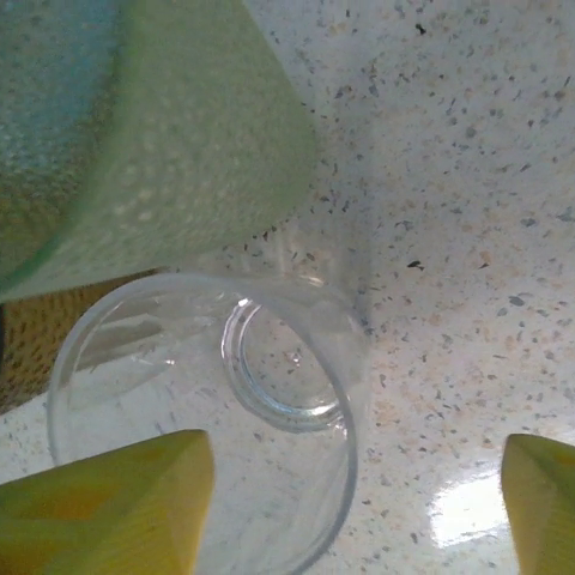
Operator: The pale green frosted cup @ <145, 120> remains still. In the picture, must the small brown cup @ <19, 342> travel down or up to get to it?
Robot: up
Operator: which way would the pale green frosted cup @ <145, 120> have to go, left or right, to be in the middle of the frame horizontally?
Robot: right
Operator: Can you tell me which way the gripper should slide sideways to line up with the small brown cup @ <19, 342>?
Robot: left
Operator: The small brown cup @ <19, 342> doesn't move, so does the pale green frosted cup @ <145, 120> have to travel farther from the camera or closer to the camera to get to it?
Robot: farther
